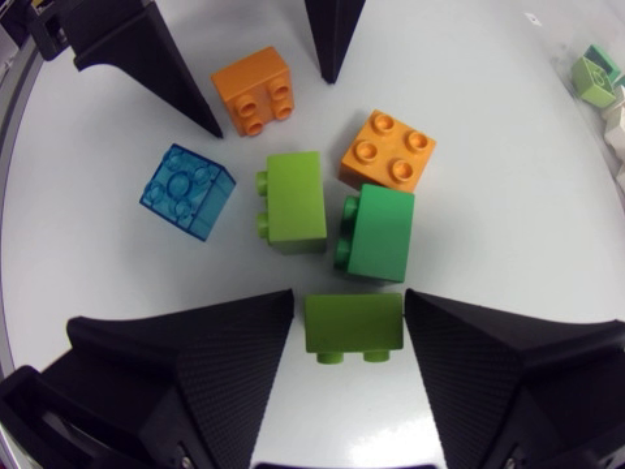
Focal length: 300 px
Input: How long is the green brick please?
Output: roughly 3.1 centimetres
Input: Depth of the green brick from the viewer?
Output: roughly 8.9 centimetres
